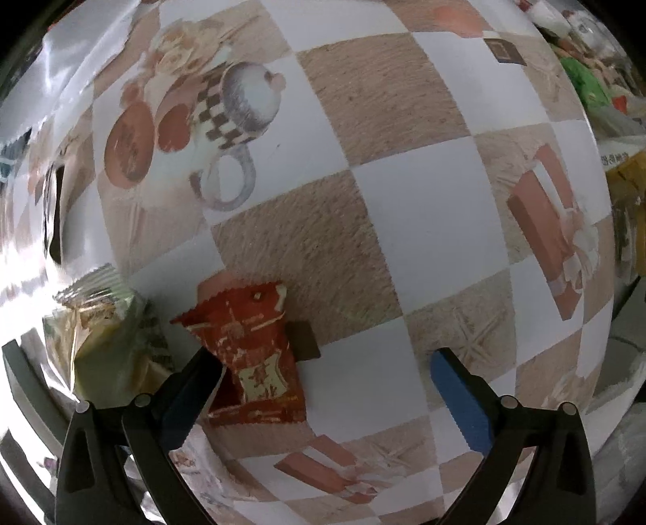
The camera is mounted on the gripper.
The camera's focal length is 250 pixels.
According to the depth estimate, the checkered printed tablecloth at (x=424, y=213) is 9.3 cm from the camera.
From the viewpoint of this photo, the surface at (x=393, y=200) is 9.2 cm away.
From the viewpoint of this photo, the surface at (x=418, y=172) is 8.9 cm away.
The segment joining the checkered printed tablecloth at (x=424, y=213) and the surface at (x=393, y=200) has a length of 1.4 cm.
